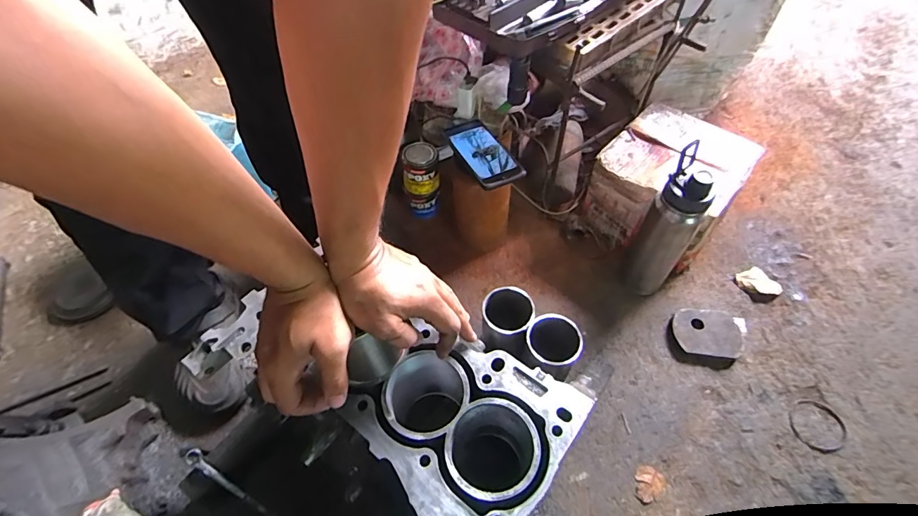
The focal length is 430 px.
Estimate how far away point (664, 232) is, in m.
0.684
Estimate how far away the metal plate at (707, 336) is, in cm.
74.5
